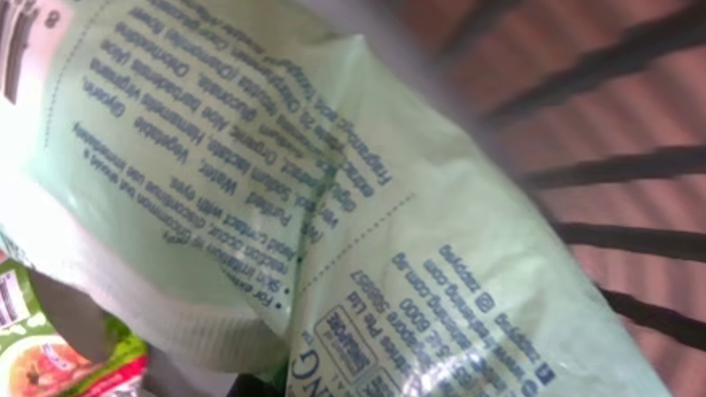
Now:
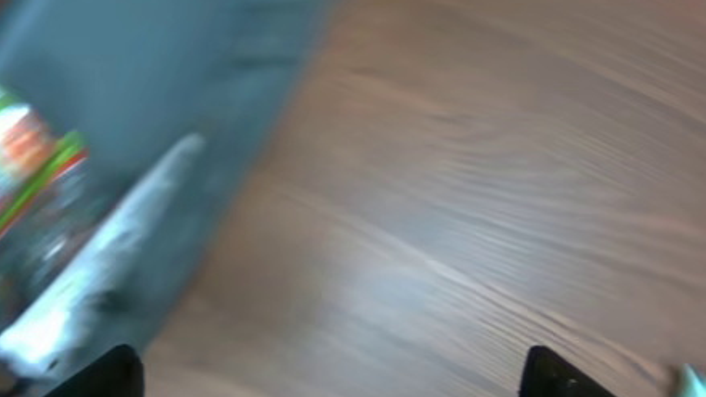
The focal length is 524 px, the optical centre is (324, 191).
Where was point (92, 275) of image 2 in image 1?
out of view
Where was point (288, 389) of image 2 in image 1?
out of view
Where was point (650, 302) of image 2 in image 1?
out of view
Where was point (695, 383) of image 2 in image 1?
out of view
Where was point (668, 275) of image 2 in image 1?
out of view
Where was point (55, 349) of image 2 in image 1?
out of view
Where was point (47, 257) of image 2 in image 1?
out of view
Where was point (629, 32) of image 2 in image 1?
out of view
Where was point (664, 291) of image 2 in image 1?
out of view
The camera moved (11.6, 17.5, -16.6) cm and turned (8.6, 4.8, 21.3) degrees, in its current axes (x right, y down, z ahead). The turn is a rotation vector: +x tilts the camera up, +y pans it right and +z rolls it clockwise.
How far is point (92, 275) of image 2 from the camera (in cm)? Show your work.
Same point in image 1: out of view, so can't triangulate
Depth ≈ 34.3 cm
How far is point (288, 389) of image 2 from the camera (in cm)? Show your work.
Same point in image 1: out of view, so can't triangulate
Depth ≈ 42.3 cm
